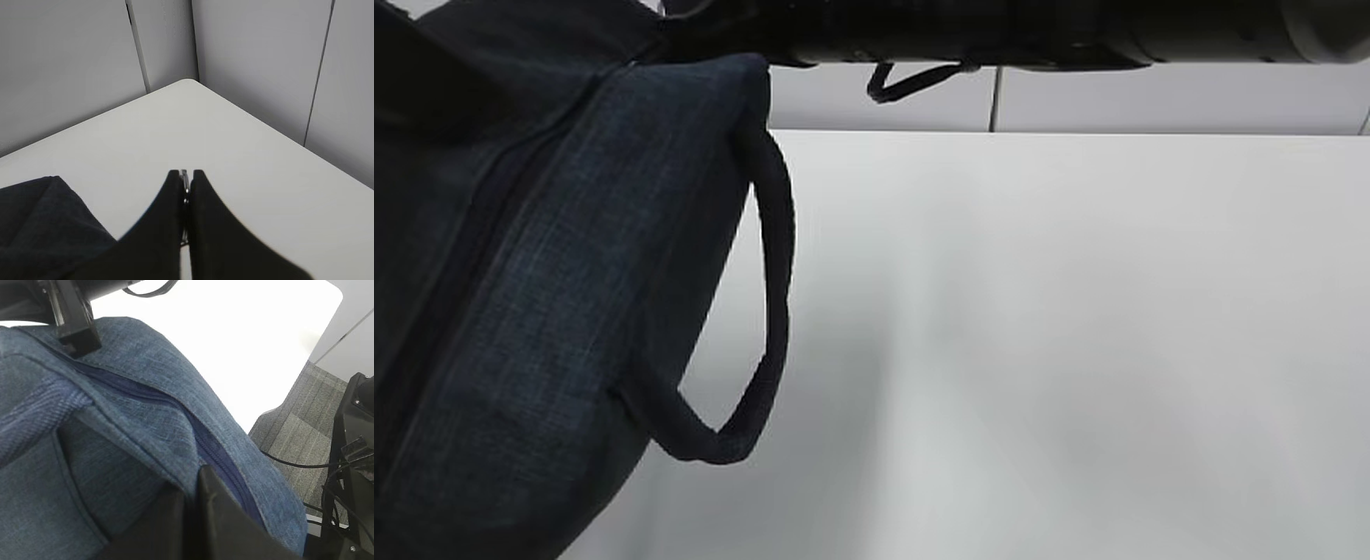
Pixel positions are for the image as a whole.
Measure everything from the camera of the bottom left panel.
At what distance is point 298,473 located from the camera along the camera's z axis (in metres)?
1.267

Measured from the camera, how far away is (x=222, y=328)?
57.9 cm

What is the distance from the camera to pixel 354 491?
0.523 m

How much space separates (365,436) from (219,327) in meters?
0.340

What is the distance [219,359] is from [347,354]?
45.62 inches

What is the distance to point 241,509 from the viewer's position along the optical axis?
85mm

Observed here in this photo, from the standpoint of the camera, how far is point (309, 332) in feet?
2.044

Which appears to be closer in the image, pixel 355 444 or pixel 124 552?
pixel 124 552

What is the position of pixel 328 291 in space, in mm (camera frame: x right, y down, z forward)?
(337, -285, 692)

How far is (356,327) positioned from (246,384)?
3.401 ft

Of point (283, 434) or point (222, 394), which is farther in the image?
point (283, 434)

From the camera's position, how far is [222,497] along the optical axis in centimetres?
9.1

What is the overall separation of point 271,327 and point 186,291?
19.3 cm

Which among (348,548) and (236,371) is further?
(236,371)

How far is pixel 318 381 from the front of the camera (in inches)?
60.56

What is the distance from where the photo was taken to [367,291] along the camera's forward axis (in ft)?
3.684

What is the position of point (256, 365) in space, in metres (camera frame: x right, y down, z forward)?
(0.133, -0.088, 0.558)
